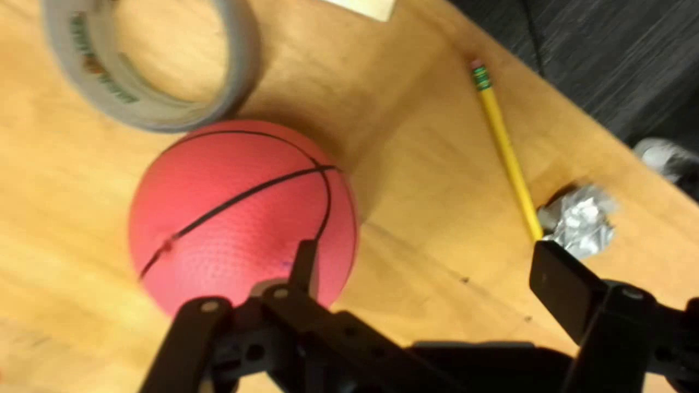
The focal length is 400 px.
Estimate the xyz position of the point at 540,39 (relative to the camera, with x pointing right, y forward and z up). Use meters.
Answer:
(0.520, 1.102, 0.439)

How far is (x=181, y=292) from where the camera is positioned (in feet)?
0.59

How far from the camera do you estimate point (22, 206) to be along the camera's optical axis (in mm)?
281

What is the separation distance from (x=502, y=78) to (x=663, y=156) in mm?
1168

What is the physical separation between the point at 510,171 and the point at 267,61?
0.566ft

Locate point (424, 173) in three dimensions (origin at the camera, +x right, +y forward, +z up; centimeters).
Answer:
(5.0, 27.4, 1.7)

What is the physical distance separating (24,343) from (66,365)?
1.47 inches

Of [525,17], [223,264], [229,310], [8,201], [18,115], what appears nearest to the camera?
[229,310]

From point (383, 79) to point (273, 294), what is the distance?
17.3 cm

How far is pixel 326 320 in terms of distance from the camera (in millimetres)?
95

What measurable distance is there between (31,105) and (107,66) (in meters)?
0.06

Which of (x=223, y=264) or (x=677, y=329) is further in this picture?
(x=223, y=264)

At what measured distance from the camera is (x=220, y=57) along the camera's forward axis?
242 millimetres

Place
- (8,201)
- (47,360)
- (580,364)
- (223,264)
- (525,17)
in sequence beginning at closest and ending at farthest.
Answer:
(580,364) < (223,264) < (8,201) < (47,360) < (525,17)

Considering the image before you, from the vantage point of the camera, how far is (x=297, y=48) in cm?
24.0

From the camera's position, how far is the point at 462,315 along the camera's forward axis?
327 mm

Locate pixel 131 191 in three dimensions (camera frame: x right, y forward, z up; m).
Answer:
(-0.153, 0.278, 0.005)

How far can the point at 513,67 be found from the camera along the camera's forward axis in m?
0.25

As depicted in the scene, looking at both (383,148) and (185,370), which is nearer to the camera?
(185,370)

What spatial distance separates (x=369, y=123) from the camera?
259 millimetres

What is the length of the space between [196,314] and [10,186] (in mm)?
263

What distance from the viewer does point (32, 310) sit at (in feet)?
1.05

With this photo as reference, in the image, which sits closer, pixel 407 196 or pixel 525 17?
pixel 407 196
